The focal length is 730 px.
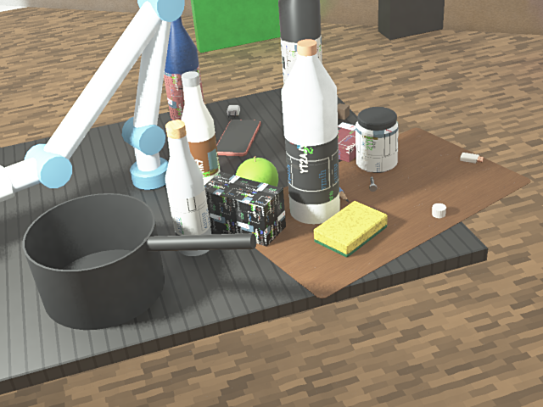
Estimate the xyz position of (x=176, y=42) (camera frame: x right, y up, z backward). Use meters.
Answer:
(-0.188, 0.320, -1.440)

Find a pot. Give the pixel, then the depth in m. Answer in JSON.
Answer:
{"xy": [101, 242], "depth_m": 1.220}

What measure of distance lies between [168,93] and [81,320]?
1.974 ft

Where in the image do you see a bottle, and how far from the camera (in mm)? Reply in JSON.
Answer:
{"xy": [311, 138], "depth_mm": 1162}

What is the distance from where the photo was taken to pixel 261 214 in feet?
3.858

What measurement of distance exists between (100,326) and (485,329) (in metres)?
1.487

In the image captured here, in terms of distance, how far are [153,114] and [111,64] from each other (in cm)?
13.8

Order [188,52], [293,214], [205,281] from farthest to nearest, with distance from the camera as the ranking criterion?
[188,52] → [293,214] → [205,281]

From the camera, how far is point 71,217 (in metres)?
1.176

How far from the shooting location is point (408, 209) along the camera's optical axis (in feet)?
4.169

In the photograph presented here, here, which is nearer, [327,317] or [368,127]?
[368,127]

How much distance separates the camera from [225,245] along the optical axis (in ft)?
3.309

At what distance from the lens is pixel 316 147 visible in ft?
3.845

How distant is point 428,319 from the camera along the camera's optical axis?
2.288 metres

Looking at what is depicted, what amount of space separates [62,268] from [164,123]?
0.523 meters

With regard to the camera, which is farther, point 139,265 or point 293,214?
point 293,214

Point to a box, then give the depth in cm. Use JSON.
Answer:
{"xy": [245, 207], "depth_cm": 118.8}

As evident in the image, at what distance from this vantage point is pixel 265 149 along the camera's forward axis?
4.877 feet

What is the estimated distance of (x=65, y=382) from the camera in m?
2.166

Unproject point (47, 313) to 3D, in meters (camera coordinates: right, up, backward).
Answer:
(-0.346, -0.170, -1.111)
